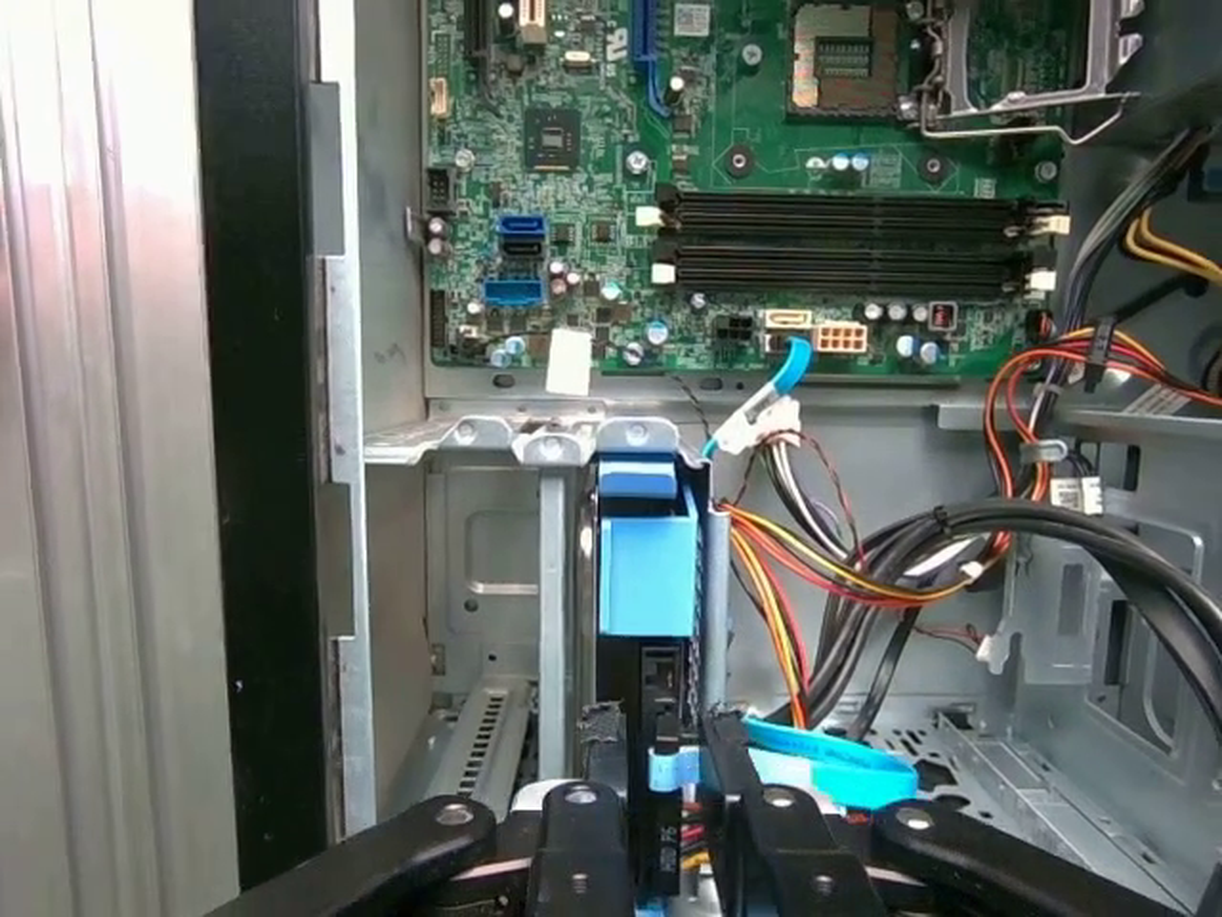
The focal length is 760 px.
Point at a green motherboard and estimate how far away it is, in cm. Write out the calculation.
Location: (583, 113)
Opposite edges: (426, 188), (1056, 188)
Apparent size = 1056 − 426 = 630 px
Physical size ≈ 25.0 cm
Depth = focal length × physical size / apparent size = 760 × 25.0 / 630 = 30.2 cm
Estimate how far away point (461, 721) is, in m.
0.299
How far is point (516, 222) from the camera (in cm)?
29.5
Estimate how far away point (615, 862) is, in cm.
9.1
